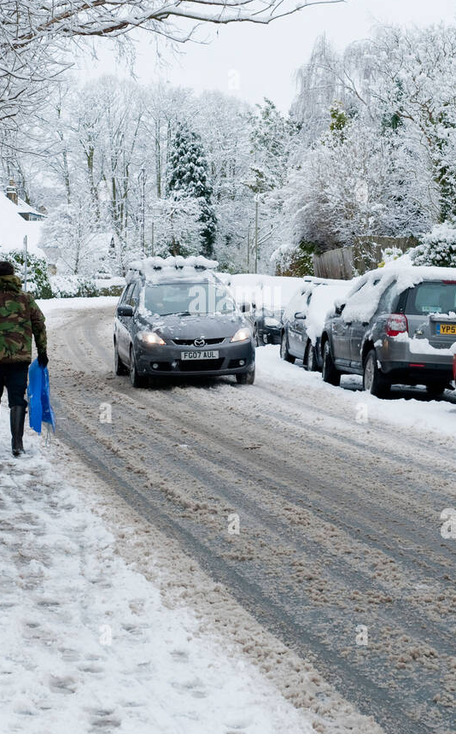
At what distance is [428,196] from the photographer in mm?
42556

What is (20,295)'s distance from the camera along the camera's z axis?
10.3m

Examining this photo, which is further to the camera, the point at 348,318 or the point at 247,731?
the point at 348,318

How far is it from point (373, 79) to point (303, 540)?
1942 inches

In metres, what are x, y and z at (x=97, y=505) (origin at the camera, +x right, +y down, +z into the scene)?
(-1.02, 1.09, 7.93)

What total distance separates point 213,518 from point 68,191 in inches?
2803

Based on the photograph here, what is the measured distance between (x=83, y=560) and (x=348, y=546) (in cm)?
178

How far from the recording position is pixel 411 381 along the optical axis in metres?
14.5

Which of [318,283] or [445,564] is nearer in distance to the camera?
[445,564]

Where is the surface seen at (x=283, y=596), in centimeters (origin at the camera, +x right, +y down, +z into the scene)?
(32, 132, 580)

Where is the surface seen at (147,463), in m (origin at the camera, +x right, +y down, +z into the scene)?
(-0.78, 0.94, 9.79)

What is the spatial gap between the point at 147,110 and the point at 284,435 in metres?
71.5

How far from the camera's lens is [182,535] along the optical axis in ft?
23.4

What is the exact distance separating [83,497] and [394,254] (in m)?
34.7

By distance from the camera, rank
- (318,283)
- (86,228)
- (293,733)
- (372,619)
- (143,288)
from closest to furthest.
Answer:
(293,733)
(372,619)
(143,288)
(318,283)
(86,228)

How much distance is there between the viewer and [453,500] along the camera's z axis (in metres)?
8.23

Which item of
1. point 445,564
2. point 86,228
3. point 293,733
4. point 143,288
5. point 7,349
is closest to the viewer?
point 293,733

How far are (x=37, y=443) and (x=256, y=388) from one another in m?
6.01

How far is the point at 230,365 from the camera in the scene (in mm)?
16114

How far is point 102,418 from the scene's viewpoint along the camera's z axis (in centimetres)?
1275

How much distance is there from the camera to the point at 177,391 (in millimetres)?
15700

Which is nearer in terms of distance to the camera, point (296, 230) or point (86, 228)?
point (296, 230)

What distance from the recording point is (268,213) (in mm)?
76591
